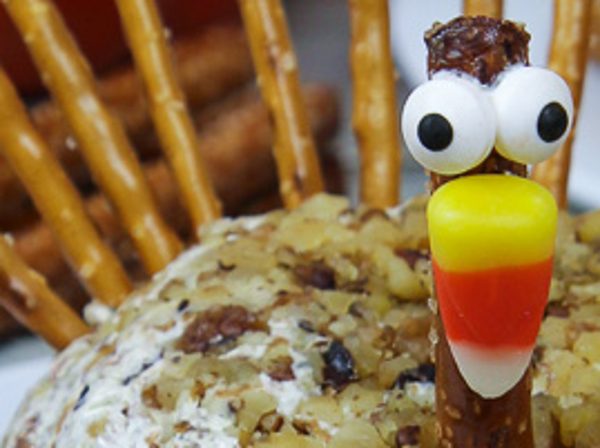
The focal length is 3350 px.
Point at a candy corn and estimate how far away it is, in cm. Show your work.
Pixel: (491, 273)
Edge pixels: (491, 174), (491, 400)
Size in the image = 400 - 174 = 226 px
True size: about 2.4 cm
Distance = focal length * true size / size in the image = 3350 * 2.4 / 226 = 35.6 cm
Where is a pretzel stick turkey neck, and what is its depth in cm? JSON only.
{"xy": [462, 411], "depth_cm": 37.3}
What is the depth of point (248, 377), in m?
0.405
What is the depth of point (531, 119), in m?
0.343
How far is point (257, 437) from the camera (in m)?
0.399
